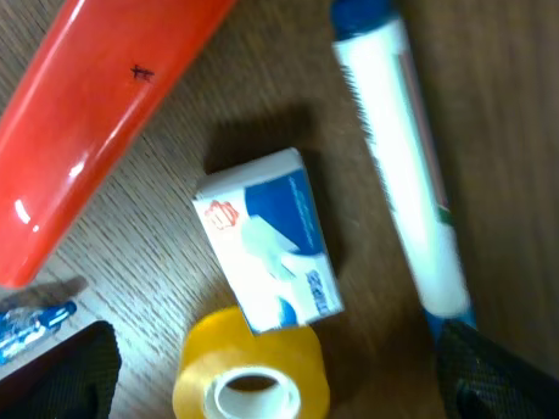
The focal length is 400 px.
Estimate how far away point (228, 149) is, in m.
0.115
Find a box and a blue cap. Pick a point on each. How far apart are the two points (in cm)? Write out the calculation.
Box: pixel (252, 201), depth ≈ 10.5 cm
Blue cap: pixel (361, 10), depth ≈ 8.8 cm
Offset in the image plane ≈ 5.0 cm
Depth offset = 10.5 - 8.8 = 1.7 cm
Total distance = √(offset in the image plane² + depth offset²) = √(5.0² + 1.7²) = 5.3 cm
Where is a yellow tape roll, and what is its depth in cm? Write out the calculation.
Location: (228, 356)
Opposite edges: (180, 362), (322, 362)
Span in pixels = 322 - 180 = 142 px
Actual span ≈ 4.8 cm
Depth = focal length · actual span / span in pixels = 400 · 4.8 / 142 = 13.5 cm
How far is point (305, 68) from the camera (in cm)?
10.7
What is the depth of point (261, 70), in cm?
10.6
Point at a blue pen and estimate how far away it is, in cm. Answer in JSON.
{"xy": [17, 329], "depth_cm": 12.9}
